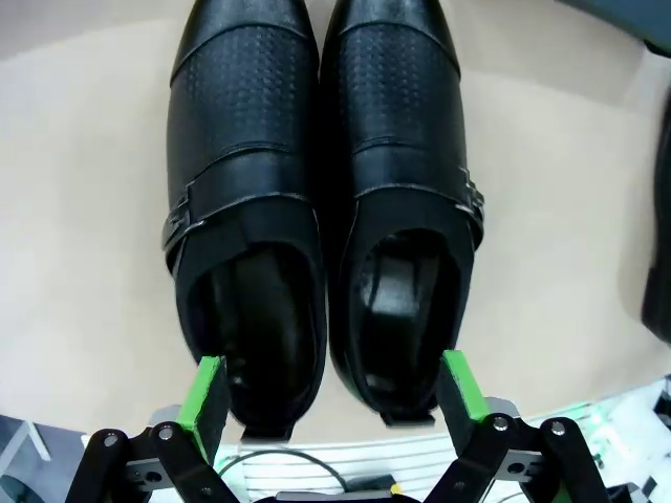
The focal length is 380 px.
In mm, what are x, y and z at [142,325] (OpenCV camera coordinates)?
(-139, 49, 248)

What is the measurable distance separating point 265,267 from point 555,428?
120 mm

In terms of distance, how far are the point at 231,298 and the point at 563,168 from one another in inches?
10.13

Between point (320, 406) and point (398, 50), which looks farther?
point (320, 406)

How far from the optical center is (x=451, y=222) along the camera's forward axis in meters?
0.153

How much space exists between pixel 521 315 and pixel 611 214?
0.413 ft

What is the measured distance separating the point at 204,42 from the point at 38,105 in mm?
146

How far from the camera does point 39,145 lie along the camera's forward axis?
0.201 m

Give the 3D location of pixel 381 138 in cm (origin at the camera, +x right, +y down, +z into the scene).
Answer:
(2.0, -5.2, 16.0)

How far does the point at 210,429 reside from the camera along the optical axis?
107 mm

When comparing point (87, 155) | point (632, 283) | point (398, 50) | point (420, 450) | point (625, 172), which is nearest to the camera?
point (398, 50)

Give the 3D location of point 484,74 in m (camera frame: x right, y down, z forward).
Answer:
(0.104, -0.126, 0.228)

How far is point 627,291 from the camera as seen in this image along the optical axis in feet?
0.981

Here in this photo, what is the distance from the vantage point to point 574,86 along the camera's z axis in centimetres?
23.7

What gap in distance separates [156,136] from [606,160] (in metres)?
0.346

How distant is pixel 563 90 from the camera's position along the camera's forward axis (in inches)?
9.32

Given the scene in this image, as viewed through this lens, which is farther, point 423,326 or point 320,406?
point 320,406

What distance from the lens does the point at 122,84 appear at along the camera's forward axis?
20.1cm

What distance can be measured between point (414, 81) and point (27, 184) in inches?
10.50

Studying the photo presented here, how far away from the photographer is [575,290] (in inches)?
11.30

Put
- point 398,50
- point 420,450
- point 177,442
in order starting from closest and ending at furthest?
point 177,442 → point 398,50 → point 420,450

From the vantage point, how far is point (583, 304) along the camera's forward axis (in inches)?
11.53

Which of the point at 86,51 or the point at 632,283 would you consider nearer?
the point at 86,51
